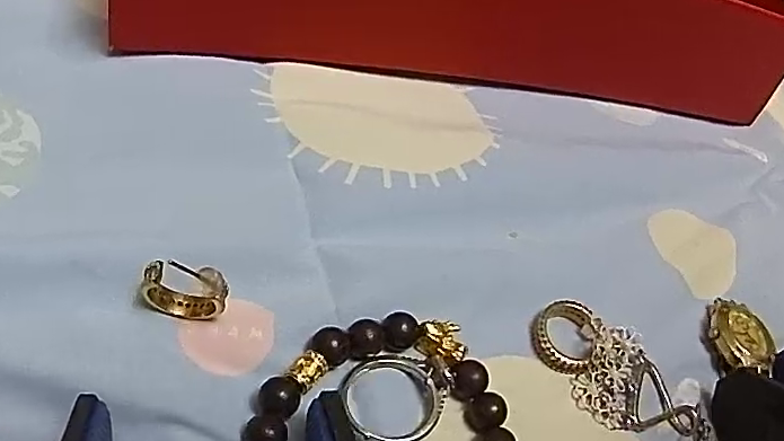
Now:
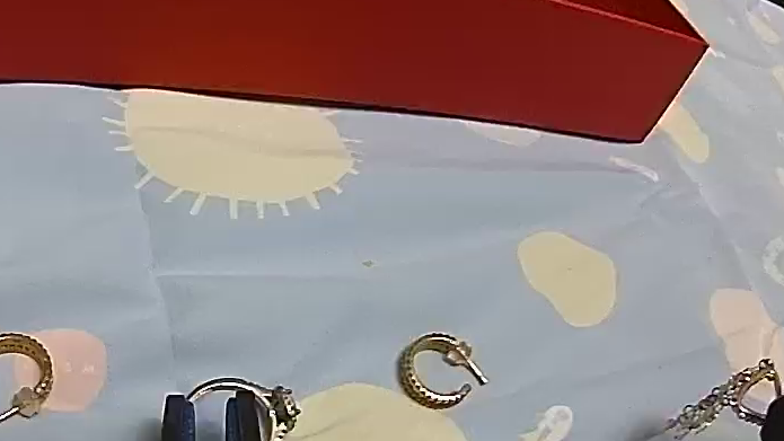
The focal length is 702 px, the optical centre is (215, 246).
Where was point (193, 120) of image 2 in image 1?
[336, 93]
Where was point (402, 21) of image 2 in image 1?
[534, 1]
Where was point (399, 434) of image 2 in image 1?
[549, 399]
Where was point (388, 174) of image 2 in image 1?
[524, 149]
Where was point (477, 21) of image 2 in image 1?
[604, 2]
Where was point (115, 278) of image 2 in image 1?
[274, 244]
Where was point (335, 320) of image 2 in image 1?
[485, 288]
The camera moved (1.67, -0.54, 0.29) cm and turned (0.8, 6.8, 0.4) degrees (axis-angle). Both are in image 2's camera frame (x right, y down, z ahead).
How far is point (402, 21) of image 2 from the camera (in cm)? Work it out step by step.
Match in image 1: (534, 1)
Lens distortion: too large to triangulate
Depth by eye ~ 18.2 cm
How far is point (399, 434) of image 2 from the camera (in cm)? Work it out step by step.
Match in image 1: (549, 399)
Lens distortion: too large to triangulate
Depth by eye ~ 14.2 cm
